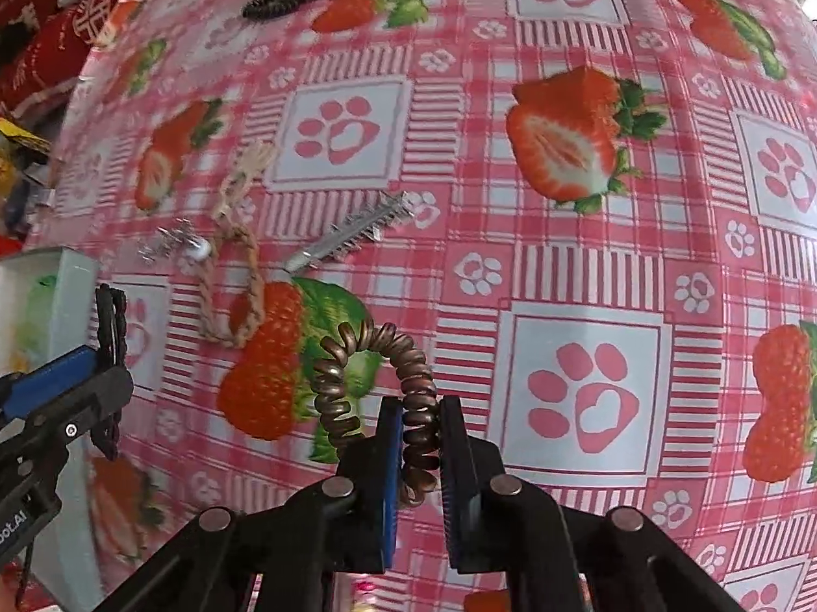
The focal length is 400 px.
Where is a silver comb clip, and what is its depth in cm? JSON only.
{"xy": [364, 224], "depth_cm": 17.2}
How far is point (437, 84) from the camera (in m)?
0.183
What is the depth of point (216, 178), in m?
0.202
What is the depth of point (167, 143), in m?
0.221
